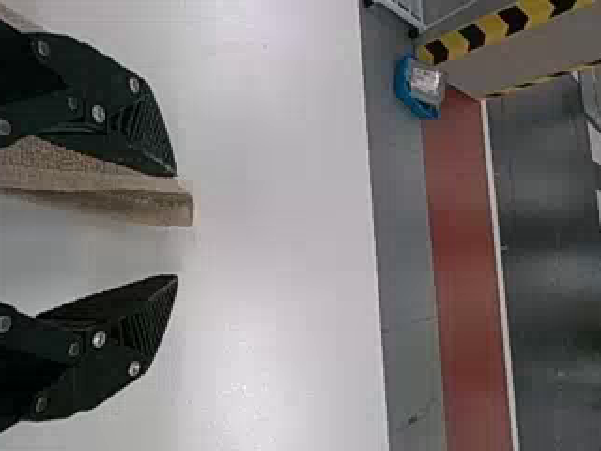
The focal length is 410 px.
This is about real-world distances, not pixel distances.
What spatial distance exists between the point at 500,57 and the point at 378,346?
7.257 feet

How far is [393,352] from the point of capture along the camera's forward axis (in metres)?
1.70

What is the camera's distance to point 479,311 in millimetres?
2352

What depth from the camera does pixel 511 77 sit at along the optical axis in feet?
7.57

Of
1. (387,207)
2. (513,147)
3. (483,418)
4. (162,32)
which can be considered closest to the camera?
(162,32)

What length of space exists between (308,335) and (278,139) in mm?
151

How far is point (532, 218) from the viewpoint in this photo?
3.25m

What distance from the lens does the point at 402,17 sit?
206.3 cm

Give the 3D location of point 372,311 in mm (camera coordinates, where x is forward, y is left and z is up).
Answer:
(369, -66, -78)

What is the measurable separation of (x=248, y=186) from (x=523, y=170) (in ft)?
11.37

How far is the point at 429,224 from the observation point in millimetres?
2036

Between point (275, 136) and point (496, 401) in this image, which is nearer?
point (275, 136)

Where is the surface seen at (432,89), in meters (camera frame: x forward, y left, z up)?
(1.940, -0.643, 0.660)

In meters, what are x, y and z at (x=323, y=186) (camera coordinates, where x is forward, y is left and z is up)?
(0.341, -0.020, 0.032)

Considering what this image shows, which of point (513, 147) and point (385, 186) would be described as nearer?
point (385, 186)

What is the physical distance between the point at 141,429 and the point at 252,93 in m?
0.23

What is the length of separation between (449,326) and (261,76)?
204.1cm

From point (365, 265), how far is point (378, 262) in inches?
53.66

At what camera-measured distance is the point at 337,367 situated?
329 mm

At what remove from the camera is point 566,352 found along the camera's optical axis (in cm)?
355.1

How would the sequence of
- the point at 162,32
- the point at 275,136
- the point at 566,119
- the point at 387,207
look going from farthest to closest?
the point at 566,119
the point at 387,207
the point at 275,136
the point at 162,32

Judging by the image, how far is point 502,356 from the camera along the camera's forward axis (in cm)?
252.1
